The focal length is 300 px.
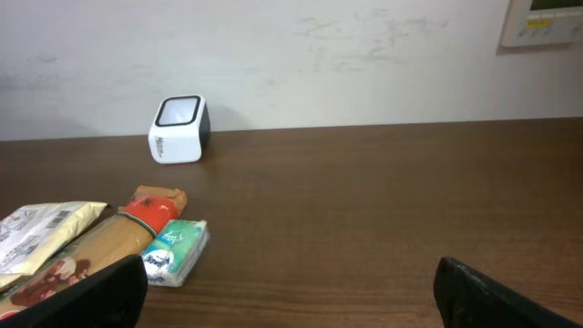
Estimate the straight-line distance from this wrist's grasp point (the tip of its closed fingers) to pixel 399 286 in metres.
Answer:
0.231

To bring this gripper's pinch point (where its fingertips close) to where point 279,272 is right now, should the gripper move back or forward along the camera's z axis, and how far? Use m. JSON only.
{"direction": "forward", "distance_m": 0.212}

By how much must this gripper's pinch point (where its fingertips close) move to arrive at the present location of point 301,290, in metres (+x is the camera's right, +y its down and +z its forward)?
(0.012, 0.089, 0.192)

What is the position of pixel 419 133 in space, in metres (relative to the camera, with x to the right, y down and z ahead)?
(0.252, -0.057, 0.569)

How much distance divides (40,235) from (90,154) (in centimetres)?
31.6

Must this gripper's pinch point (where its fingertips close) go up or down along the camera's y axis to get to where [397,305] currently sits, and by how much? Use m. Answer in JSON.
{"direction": "down", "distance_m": 0.094}

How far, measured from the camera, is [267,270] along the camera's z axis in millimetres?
311

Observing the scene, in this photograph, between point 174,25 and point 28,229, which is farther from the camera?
point 174,25

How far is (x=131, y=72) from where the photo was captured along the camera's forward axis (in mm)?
602

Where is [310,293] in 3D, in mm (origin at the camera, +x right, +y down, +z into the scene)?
(20, 125, 282)

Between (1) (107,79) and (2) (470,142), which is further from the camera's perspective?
(1) (107,79)

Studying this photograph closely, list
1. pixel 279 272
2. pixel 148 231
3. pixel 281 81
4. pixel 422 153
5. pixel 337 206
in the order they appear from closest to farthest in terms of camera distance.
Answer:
pixel 279 272, pixel 148 231, pixel 337 206, pixel 422 153, pixel 281 81

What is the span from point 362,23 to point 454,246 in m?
0.401

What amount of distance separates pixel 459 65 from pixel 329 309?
0.510 meters

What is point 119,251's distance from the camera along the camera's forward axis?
0.313 m

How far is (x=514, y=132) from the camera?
0.544 m

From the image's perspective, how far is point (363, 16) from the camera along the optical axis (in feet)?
1.708

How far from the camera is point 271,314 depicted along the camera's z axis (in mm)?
266

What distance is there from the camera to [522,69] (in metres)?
0.546

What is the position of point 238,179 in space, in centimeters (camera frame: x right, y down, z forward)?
(-8.1, 2.6, 47.4)

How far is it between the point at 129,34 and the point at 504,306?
673 millimetres

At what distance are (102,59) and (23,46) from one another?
162 millimetres

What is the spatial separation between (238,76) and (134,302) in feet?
1.801

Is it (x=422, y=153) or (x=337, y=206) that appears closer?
(x=337, y=206)

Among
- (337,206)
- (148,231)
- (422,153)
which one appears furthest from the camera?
(422,153)

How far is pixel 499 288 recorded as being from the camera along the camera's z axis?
0.070 meters

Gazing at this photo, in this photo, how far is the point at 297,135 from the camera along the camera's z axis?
607 mm
